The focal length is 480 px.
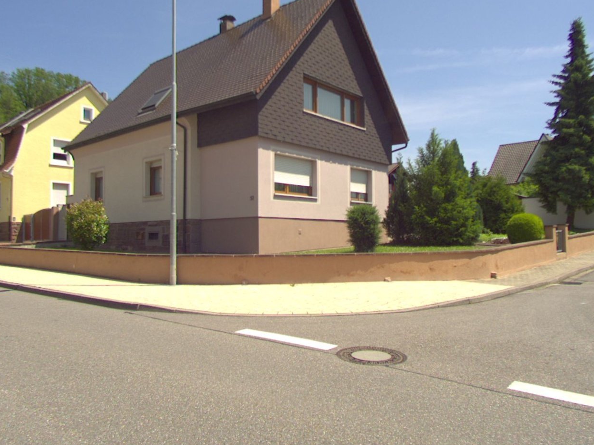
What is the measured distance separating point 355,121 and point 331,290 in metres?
10.7

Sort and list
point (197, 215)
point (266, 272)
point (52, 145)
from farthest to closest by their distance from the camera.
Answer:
point (52, 145) → point (197, 215) → point (266, 272)

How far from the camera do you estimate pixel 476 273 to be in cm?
1188

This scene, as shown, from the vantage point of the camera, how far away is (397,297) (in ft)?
30.2

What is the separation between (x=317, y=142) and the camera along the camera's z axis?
1644 centimetres

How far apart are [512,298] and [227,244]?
8.65m

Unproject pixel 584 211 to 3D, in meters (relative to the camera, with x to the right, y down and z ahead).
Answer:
(16.83, -0.66, 28.85)

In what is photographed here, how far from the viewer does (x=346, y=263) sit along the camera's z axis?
10.8 metres

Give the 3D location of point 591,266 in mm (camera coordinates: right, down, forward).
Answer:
(9312, 1351, 15654)

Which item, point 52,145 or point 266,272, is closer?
point 266,272

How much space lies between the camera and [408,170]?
1791 centimetres

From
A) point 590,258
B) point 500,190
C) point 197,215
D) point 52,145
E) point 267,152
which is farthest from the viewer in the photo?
point 52,145

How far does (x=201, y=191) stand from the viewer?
52.8 ft

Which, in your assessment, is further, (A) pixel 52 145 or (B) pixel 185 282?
(A) pixel 52 145

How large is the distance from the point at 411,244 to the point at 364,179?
320 centimetres

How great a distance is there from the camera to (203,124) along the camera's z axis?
15908 mm

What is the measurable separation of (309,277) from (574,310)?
16.4ft

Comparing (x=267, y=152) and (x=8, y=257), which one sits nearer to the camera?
(x=267, y=152)

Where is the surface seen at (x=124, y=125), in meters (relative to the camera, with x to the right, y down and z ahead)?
(-6.83, -3.71, 18.50)

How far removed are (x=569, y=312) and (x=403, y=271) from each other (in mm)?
3629

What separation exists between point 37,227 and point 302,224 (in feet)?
56.6

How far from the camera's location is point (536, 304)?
8.66 m

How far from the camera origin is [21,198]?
26861 millimetres
